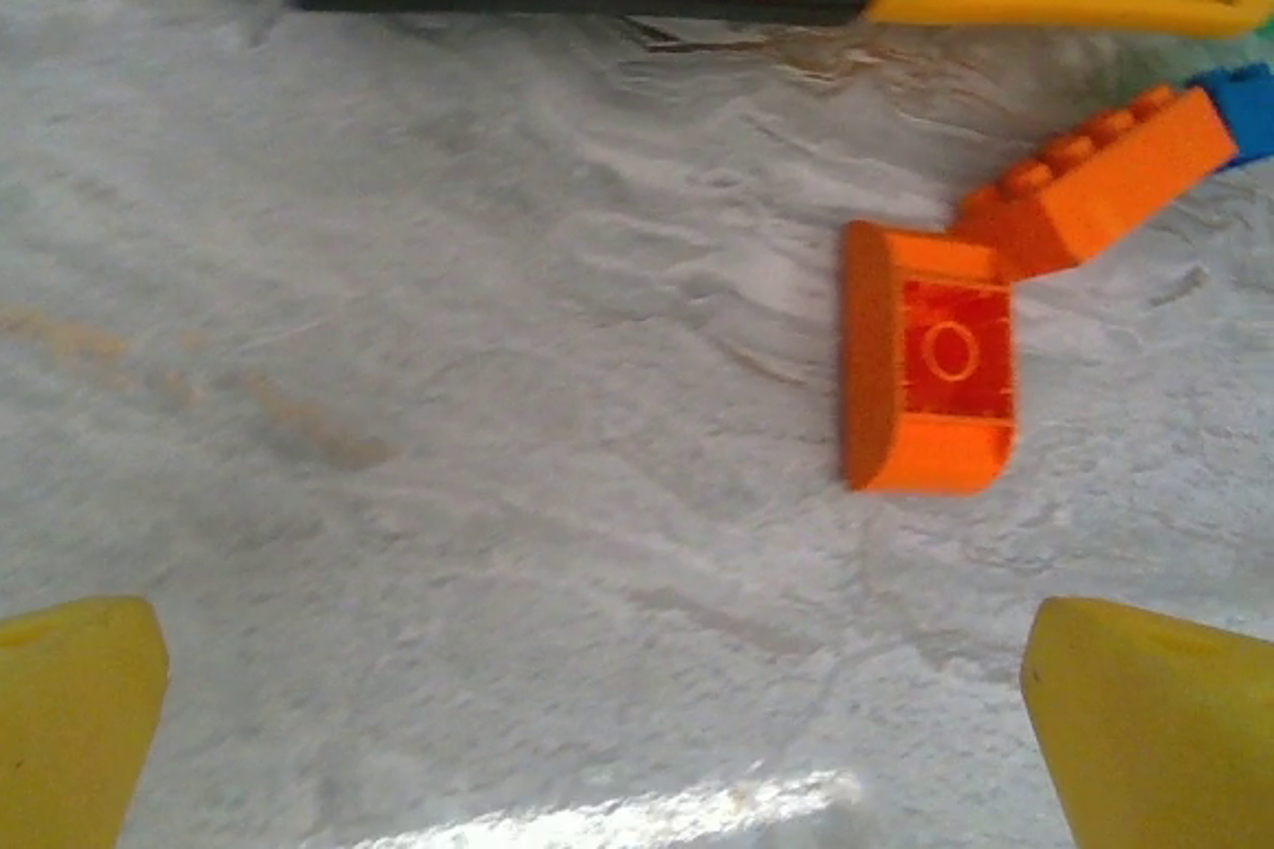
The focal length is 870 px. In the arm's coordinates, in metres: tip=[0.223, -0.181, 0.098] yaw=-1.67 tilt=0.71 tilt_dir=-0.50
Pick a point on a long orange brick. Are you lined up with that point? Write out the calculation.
Long orange brick: at (1094, 179)
Where the gripper would land if lowered straight down: (459, 576)
Offset right in the picture ≈ 0.138 m
Offset up in the picture ≈ 0.087 m
Picture right, in the arm's axes = (cos(yaw), sin(yaw)) = (cos(-1.67), sin(-1.67)) = (-0.099, -0.995)
Picture up, in the arm's axes = (-sin(yaw), cos(yaw)) = (0.995, -0.099)
Move = offset right × picture right + offset up × picture up = 0.138 × (-0.099, -0.995) + 0.087 × (0.995, -0.099) = (0.073, -0.146) m
Target = tip + move = (0.223, -0.181) + (0.073, -0.146) = (0.296, -0.327) m
Length of the move = √(0.073² + (-0.146)²) = 0.163 m
Lined up (within 0.02 m)? 0.163 ≥ 0.02, so no
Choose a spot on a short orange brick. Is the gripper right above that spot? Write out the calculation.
Short orange brick: at (929, 359)
Where the gripper would land if lowered straight down: (459, 576)
Offset right in the picture ≈ 0.098 m
Offset up in the picture ≈ 0.045 m
Picture right, in the arm's axes = (cos(yaw), sin(yaw)) = (cos(-1.67), sin(-1.67)) = (-0.099, -0.995)
Picture up, in the arm's axes = (-sin(yaw), cos(yaw)) = (0.995, -0.099)
Move = offset right × picture right + offset up × picture up = 0.098 × (-0.099, -0.995) + 0.045 × (0.995, -0.099) = (0.035, -0.102) m
Target = tip + move = (0.223, -0.181) + (0.035, -0.102) = (0.258, -0.283) m
Length of the move = √(0.035² + (-0.102)²) = 0.108 m
Lined up (within 0.02 m)? 0.108 ≥ 0.02, so no
